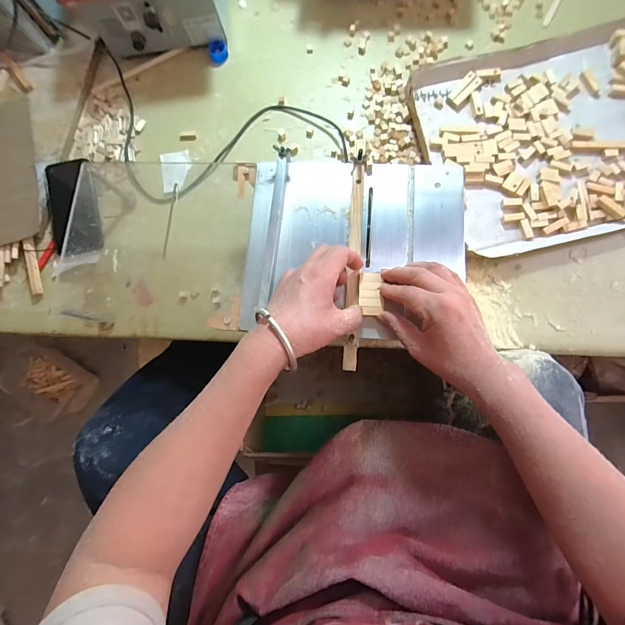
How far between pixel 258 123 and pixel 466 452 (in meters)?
0.583

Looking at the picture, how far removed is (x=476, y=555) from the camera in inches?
13.45

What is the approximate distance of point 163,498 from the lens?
265 mm

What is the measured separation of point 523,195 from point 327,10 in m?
0.477

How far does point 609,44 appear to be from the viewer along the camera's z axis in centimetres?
50.8

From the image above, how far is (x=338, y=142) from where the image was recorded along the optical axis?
536 mm

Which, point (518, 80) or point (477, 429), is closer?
point (477, 429)

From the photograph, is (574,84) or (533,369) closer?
(533,369)

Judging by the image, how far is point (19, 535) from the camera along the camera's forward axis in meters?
1.130

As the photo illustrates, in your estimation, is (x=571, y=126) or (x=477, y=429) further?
(x=571, y=126)

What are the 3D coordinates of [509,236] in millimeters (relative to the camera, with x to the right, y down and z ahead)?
(288, -112, 476)

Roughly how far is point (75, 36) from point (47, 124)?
0.613 feet

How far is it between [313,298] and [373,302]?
102 millimetres

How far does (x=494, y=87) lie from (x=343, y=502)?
66.0 centimetres

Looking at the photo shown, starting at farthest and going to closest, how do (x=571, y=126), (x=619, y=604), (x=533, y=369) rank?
(x=571, y=126)
(x=533, y=369)
(x=619, y=604)

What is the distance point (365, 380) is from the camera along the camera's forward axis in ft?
2.515

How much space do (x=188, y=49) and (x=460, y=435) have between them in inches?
30.56

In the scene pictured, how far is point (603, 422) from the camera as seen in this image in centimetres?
111.4

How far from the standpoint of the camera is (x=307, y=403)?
2.480ft

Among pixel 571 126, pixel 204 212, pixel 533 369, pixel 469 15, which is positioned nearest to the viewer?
pixel 533 369

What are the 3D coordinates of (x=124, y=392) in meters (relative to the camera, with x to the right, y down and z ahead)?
(-0.286, 0.122, 0.496)

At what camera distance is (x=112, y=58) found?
59.5 cm

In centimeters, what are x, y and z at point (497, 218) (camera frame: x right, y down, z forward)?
(27.4, -13.9, 48.1)
